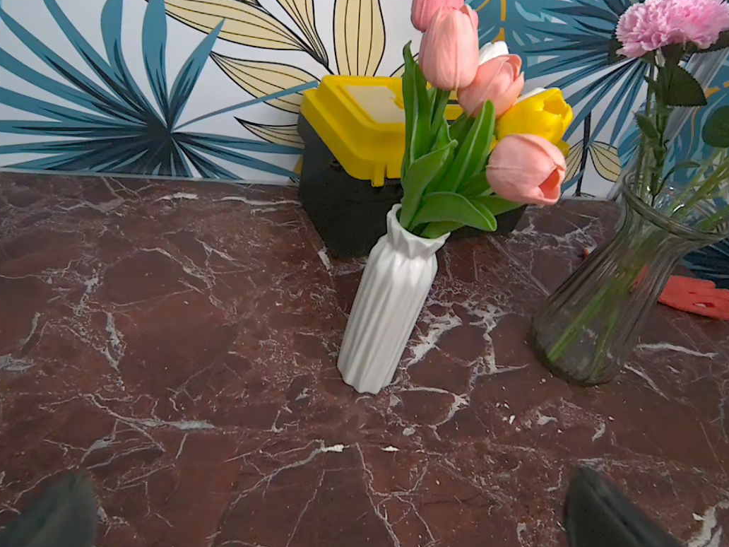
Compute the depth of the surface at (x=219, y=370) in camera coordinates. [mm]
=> 465 mm.
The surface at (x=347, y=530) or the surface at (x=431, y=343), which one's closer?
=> The surface at (x=347, y=530).
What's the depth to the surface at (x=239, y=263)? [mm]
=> 575 mm.
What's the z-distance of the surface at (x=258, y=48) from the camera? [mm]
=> 617 mm.
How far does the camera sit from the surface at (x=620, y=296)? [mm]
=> 521 mm.
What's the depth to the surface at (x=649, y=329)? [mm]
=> 705 mm.
